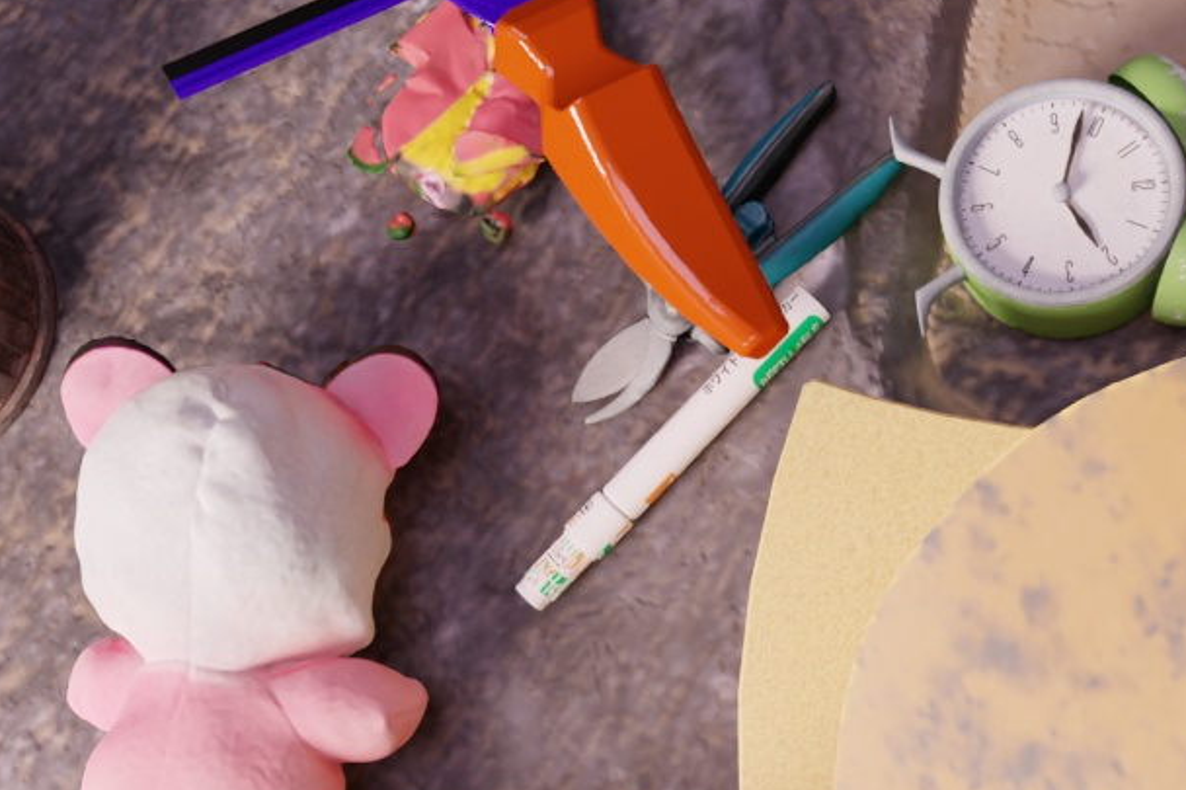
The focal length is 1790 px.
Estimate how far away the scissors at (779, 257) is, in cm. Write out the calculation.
Edges: (831, 85), (587, 421)
True size across the line of sight ≈ 14.9 cm
Size in the image = √((831 - 587)² + (421 - 85)²) = 415 px
Depth = focal length × true size / size in the image = 1790 × 14.9 / 415 = 64.3 cm
